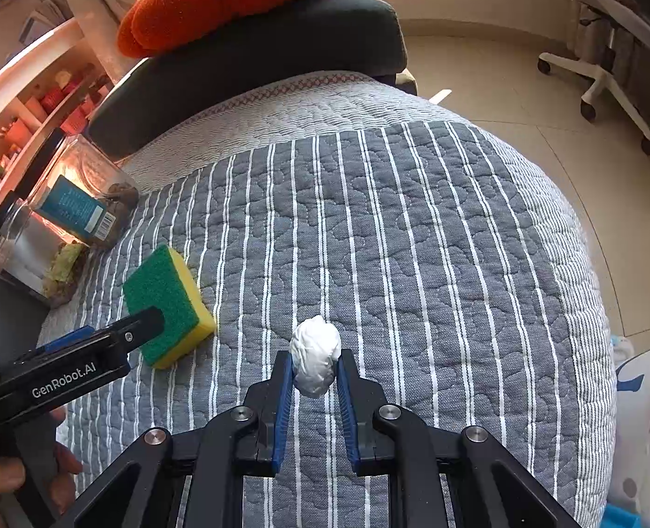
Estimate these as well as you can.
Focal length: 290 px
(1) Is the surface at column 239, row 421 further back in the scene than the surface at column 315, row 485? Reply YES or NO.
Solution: NO
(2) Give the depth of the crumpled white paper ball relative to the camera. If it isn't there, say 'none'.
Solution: It's 12.3 cm away.
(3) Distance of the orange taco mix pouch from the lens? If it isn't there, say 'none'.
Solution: none
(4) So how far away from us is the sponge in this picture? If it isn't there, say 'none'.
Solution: It's about 18.5 cm away.
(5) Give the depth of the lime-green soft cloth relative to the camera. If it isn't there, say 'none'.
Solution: none
